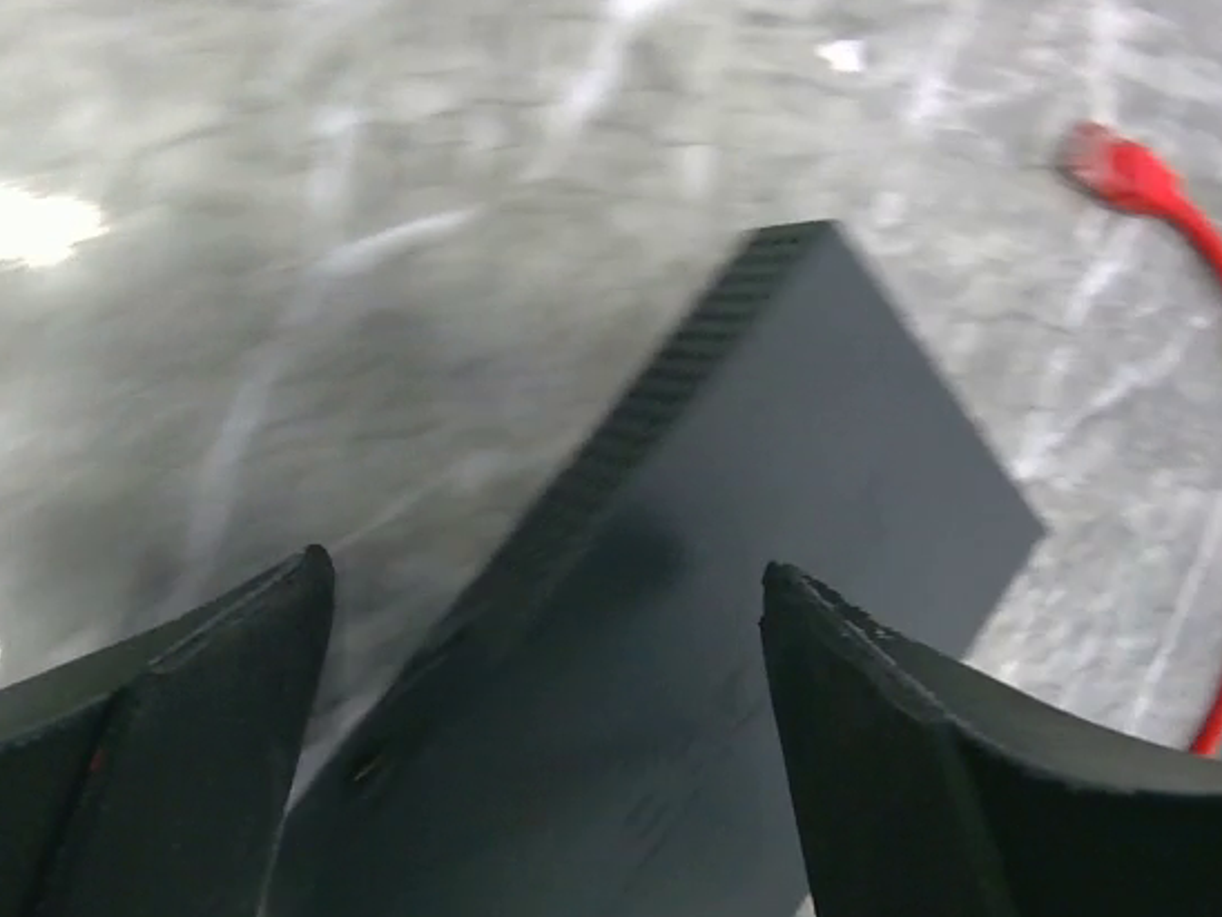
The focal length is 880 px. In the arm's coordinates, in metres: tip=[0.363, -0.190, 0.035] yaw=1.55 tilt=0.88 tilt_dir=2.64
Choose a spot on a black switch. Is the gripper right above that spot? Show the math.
Black switch: at (806, 447)
Where the gripper would land: (544, 577)
Gap right in the picture ≈ 0.052 m
Gap up in the picture ≈ 0.021 m
Picture right, in the arm's axes = (cos(yaw), sin(yaw)) = (cos(1.55), sin(1.55)) = (0.021, 1.000)
Picture up, in the arm's axes = (-sin(yaw), cos(yaw)) = (-1.000, 0.021)
Move = gap right × picture right + gap up × picture up = 0.052 × (0.021, 1.000) + 0.021 × (-1.000, 0.021) = (-0.020, 0.052) m
Goal = tip + move = (0.363, -0.190) + (-0.020, 0.052) = (0.343, -0.138) m
Length of the move = √((-0.020)² + 0.052²) = 0.056 m
Lined up (within 0.02 m)? 0.056 ≥ 0.02, so no
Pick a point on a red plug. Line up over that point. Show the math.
Red plug: at (1100, 163)
Where the gripper would land: (544, 577)
Gap right in the picture ≈ 0.167 m
Gap up in the picture ≈ 0.089 m
Picture right, in the arm's axes = (cos(yaw), sin(yaw)) = (cos(1.55), sin(1.55)) = (0.021, 1.000)
Picture up, in the arm's axes = (-sin(yaw), cos(yaw)) = (-1.000, 0.021)
Move = gap right × picture right + gap up × picture up = 0.167 × (0.021, 1.000) + 0.089 × (-1.000, 0.021) = (-0.085, 0.169) m
Goal = tip + move = (0.363, -0.190) + (-0.085, 0.169) = (0.278, -0.021) m
Length of the move = √((-0.085)² + 0.169²) = 0.189 m
Lined up before moving (within 0.02 m)? 0.189 ≥ 0.02, so no
